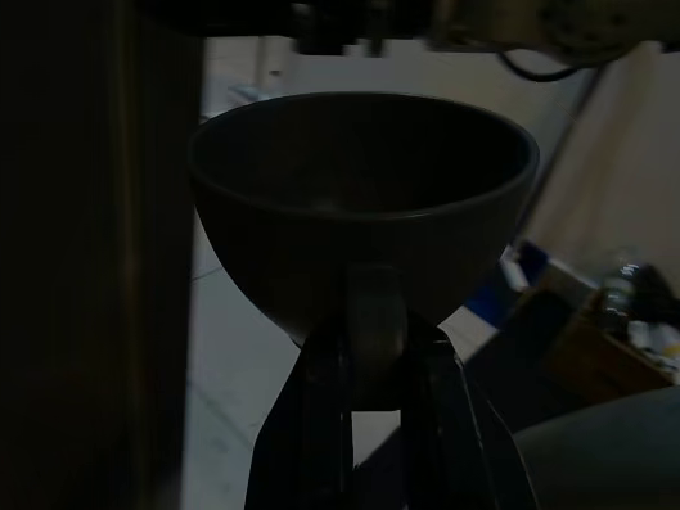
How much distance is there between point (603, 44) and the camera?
9.70 inches

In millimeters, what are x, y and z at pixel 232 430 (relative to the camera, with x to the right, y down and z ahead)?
(-197, 322, 927)

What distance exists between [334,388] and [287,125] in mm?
154

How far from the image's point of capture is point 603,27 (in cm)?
24.1

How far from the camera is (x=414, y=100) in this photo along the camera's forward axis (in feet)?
0.721

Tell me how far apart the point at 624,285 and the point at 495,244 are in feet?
3.506

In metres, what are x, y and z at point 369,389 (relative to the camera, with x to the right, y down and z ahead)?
(0.005, 0.024, 0.091)

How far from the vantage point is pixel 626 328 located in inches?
39.22

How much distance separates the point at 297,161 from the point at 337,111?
28mm

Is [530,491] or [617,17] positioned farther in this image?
[617,17]

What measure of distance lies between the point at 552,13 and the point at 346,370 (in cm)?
23.4

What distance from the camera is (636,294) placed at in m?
1.039

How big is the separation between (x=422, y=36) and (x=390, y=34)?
0.018 m

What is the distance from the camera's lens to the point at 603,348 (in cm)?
96.5

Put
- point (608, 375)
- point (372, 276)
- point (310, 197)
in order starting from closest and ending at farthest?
1. point (372, 276)
2. point (310, 197)
3. point (608, 375)

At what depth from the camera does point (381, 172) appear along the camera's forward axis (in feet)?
0.735

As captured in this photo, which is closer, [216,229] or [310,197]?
[216,229]

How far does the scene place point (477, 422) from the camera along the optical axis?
0.072 meters

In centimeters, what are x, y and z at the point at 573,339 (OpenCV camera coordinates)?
(45.5, 16.5, 100.1)

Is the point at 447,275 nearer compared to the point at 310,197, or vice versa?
the point at 447,275

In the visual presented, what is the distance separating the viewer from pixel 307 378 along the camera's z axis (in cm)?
7.9

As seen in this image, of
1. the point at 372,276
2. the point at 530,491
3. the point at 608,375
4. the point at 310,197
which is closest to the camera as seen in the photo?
the point at 530,491
